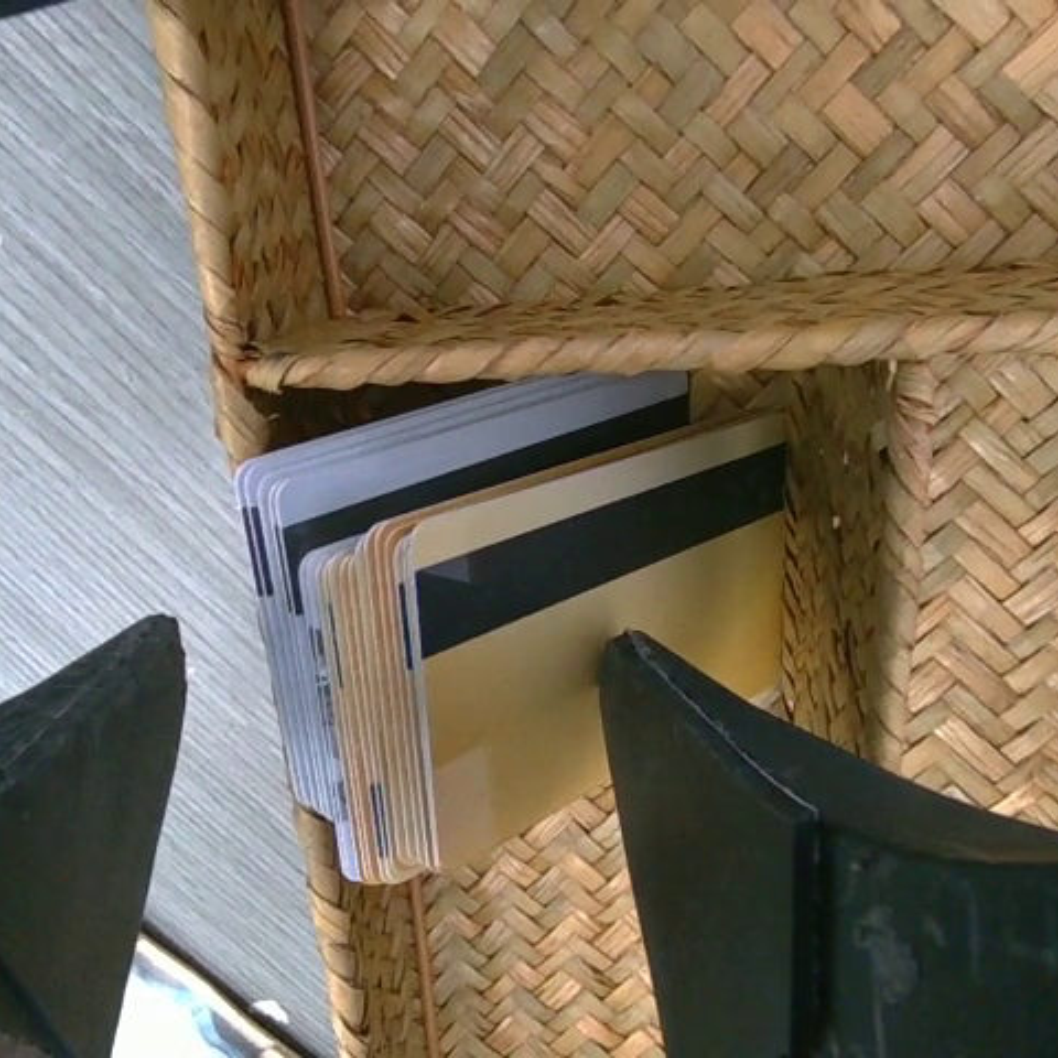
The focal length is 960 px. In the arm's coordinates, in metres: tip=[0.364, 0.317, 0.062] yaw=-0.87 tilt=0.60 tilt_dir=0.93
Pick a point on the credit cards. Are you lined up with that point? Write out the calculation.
Credit cards: at (505, 618)
Spot straight below the gripper: (388, 640)
Gap right in the picture ≈ 0.018 m
Gap up in the picture ≈ 0.008 m
Picture right, in the arm's axes = (cos(yaw), sin(yaw)) = (cos(-0.87), sin(-0.87)) = (0.645, -0.764)
Picture up, in the arm's axes = (-sin(yaw), cos(yaw)) = (0.764, 0.645)
Move = gap right × picture right + gap up × picture up = 0.018 × (0.645, -0.764) + 0.008 × (0.764, 0.645) = (0.018, -0.009) m
New position = tip + move = (0.364, 0.317) + (0.018, -0.009) = (0.382, 0.308) m
Length of the move = √(0.018² + (-0.009)²) = 0.02012 m
Lined up (within 0.02 m)? 0.02012 ≥ 0.02, so no
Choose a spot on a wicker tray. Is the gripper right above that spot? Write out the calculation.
Wicker tray: at (704, 155)
Spot straight below the gripper: (388, 640)
Gap right in the picture ≈ 0.047 m
Gap up in the picture ≈ 0.074 m
Picture right, in the arm's axes = (cos(yaw), sin(yaw)) = (cos(-0.87), sin(-0.87)) = (0.645, -0.764)
Picture up, in the arm's axes = (-sin(yaw), cos(yaw)) = (0.764, 0.645)
Move = gap right × picture right + gap up × picture up = 0.047 × (0.645, -0.764) + 0.074 × (0.764, 0.645) = (0.087, 0.012) m
New position = tip + move = (0.364, 0.317) + (0.087, 0.012) = (0.451, 0.329) m
Length of the move = √(0.087² + 0.012²) = 0.088 m
Lined up (within 0.02 m)? 0.088 ≥ 0.02, so no
